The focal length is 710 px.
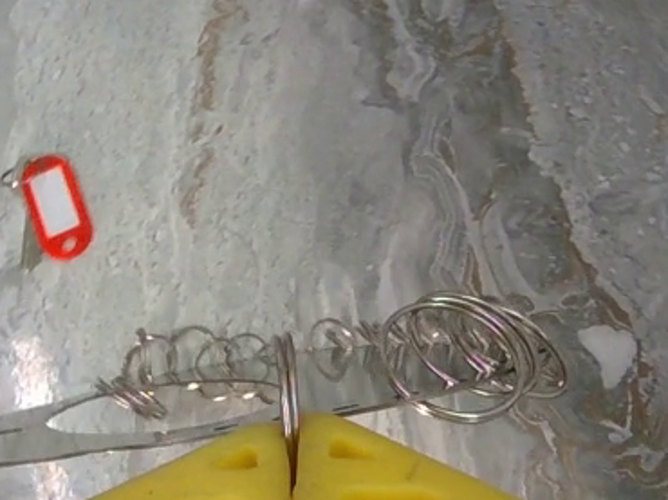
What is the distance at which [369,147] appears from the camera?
29.1 centimetres

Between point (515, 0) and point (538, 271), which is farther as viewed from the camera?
point (515, 0)

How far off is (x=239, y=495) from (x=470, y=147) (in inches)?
9.23

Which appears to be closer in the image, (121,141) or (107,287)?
(107,287)

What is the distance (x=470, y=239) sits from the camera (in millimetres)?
276

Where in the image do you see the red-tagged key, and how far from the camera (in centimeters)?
[53, 206], 28.9 centimeters

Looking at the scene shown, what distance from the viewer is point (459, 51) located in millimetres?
304

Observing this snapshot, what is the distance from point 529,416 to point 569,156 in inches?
4.05

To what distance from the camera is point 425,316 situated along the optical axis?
0.267m

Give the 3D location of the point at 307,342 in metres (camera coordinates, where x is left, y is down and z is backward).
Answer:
(0.010, 0.034, -0.266)

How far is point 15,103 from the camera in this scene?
1.016ft

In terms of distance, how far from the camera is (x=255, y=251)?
0.916 ft

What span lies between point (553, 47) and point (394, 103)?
7.3 centimetres

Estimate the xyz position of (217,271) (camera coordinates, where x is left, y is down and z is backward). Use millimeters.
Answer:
(46, 8, -277)

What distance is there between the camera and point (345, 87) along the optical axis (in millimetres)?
302

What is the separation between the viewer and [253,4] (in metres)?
0.319

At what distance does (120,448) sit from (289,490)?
203 mm

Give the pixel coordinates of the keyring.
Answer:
[426, 360]
